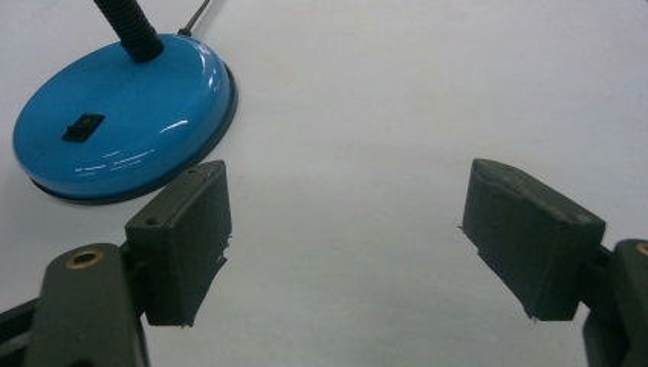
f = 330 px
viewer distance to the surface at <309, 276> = 6 in
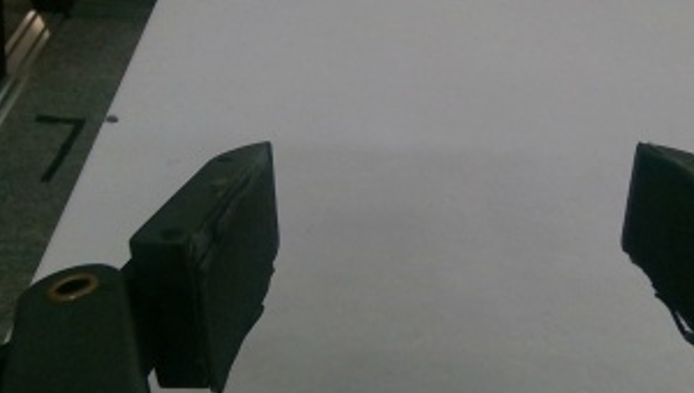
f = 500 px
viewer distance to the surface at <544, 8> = 9 in
